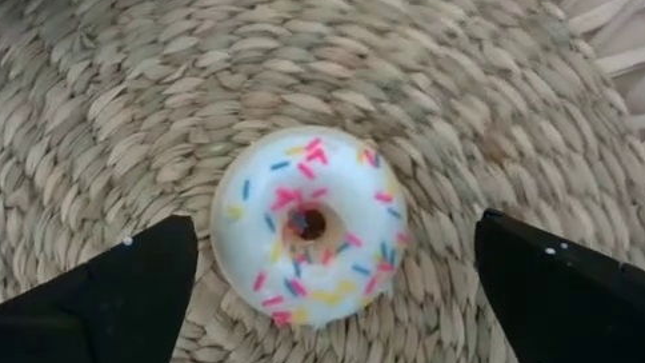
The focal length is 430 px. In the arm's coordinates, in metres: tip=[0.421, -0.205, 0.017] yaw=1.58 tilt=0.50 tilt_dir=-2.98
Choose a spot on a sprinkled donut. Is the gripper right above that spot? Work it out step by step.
Sprinkled donut: at (308, 226)
Going straight down, the gripper lands at: (336, 225)
Gap right in the picture: about -0.007 m
Gap up in the picture: about 0.000 m
Picture right, in the arm's axes = (cos(yaw), sin(yaw)) = (cos(1.58), sin(1.58)) = (-0.009, 1.000)
Picture up, in the arm's axes = (-sin(yaw), cos(yaw)) = (-1.000, -0.009)
Move = gap right * picture right + gap up * picture up = -0.007 * (-0.009, 1.000) + 0.000 * (-1.000, -0.009) = (0.000, -0.007) m
Goal = tip + move = (0.421, -0.205) + (0.000, -0.007) = (0.421, -0.212) m
Length of the move = sqrt(0.000^2 + (-0.007)^2) = 0.007 m
Lined up (within 0.02 m)? 0.007 < 0.02, so yes
